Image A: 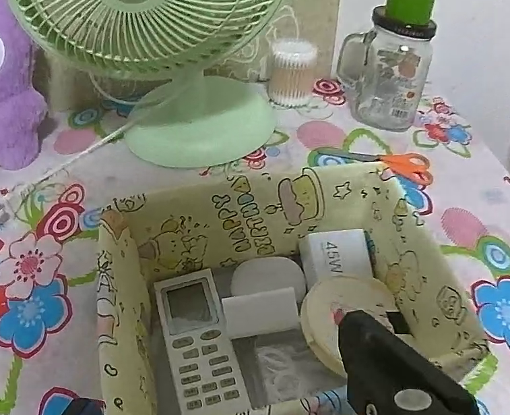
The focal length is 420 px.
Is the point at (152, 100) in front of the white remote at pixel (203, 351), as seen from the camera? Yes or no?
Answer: No.
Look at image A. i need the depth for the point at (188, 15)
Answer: 27.8 cm.
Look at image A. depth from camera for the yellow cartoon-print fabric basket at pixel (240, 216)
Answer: 28.2 cm.
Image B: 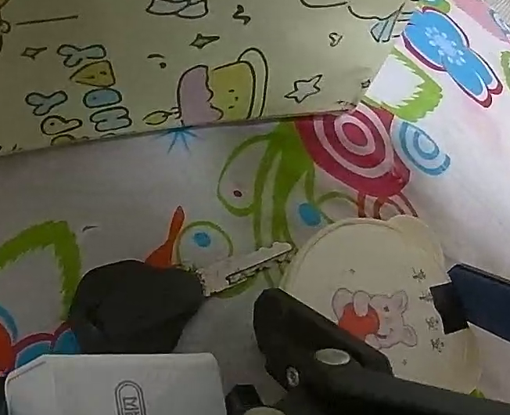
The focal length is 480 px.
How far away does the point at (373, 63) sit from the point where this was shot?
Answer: 16.8 cm.
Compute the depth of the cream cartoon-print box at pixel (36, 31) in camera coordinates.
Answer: 10.0 cm.
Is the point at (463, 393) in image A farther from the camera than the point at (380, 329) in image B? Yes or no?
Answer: No.
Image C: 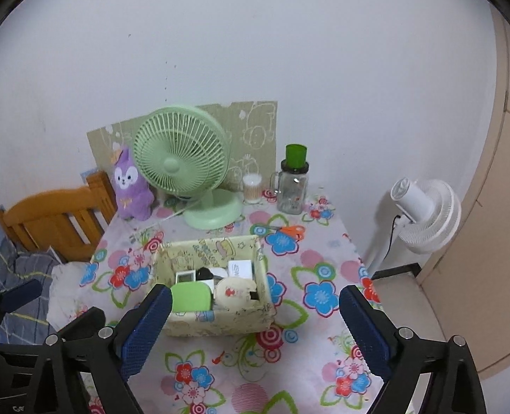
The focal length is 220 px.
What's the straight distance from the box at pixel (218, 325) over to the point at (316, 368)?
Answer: 18.3 cm.
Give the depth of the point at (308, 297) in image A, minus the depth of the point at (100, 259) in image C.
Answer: -22.8 cm.
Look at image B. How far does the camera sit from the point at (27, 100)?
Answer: 12.0 cm.
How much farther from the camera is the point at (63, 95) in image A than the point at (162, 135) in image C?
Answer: 14.7 cm.
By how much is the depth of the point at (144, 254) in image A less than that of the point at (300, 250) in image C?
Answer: 20.8 cm.
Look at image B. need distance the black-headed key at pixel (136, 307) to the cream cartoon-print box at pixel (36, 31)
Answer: 7.9 cm.
